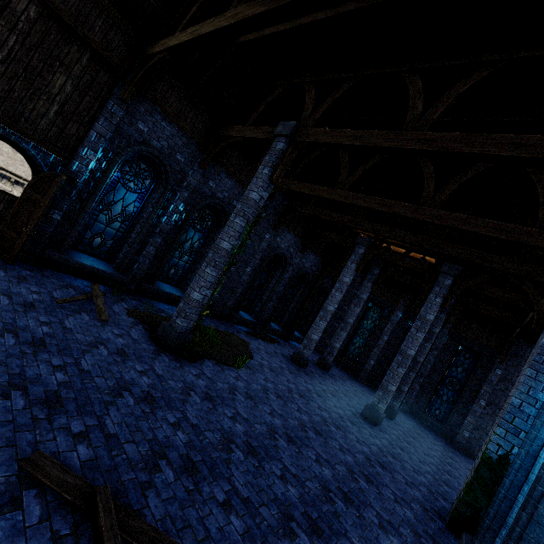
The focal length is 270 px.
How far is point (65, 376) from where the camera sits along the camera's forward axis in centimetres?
431

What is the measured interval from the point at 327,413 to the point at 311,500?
15.7ft

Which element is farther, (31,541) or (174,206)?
(174,206)

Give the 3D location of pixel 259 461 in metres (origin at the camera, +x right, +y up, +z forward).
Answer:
(-0.22, -3.42, 4.92)

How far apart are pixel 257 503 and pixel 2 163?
2906 centimetres

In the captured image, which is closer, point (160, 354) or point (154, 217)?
point (160, 354)

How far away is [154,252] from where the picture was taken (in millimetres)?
10016

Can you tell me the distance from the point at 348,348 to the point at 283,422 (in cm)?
1489

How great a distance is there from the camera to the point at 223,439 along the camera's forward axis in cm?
493

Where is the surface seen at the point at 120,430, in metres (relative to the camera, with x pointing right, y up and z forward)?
(-2.17, -2.27, 3.90)

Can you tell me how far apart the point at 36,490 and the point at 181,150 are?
9.30 m

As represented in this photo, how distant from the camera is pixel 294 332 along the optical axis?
19281 mm

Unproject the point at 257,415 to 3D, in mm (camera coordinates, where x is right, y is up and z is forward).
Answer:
(-355, -3414, 6484)

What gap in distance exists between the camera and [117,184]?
884 centimetres

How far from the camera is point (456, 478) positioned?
33.1ft

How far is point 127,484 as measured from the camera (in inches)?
126

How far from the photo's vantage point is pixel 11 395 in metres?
3.49

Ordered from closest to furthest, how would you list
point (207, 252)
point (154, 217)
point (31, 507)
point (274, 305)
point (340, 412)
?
point (31, 507) < point (154, 217) < point (340, 412) < point (207, 252) < point (274, 305)

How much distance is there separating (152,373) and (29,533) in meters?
3.44

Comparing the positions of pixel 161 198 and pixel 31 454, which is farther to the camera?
pixel 161 198

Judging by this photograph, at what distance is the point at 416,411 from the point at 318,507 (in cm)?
1521

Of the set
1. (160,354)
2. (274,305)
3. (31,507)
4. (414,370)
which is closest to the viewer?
(31,507)

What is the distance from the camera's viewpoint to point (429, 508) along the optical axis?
6.70m
